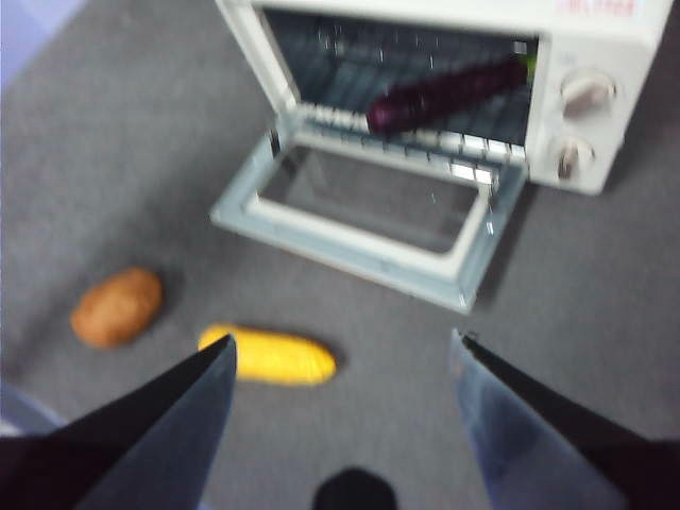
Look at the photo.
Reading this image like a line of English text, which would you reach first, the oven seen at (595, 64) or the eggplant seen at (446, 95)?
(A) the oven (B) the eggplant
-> (B)
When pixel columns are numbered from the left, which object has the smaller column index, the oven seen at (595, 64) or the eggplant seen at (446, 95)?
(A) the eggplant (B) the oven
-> (A)
